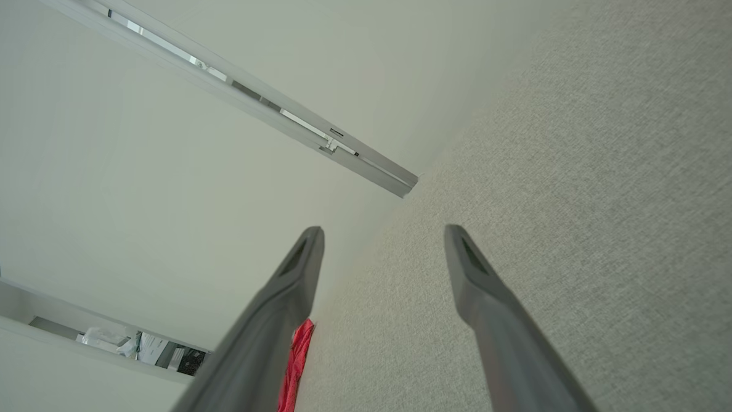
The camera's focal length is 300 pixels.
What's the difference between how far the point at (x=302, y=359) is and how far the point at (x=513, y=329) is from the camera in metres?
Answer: by 0.451 meters
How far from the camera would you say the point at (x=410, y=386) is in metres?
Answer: Somewhere near 0.252 meters.
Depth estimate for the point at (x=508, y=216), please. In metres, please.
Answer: It's roughly 0.242 meters from the lens.
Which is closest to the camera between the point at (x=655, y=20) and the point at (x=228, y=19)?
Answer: Closer: the point at (x=655, y=20)
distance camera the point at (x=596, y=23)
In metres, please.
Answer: 0.259 meters.
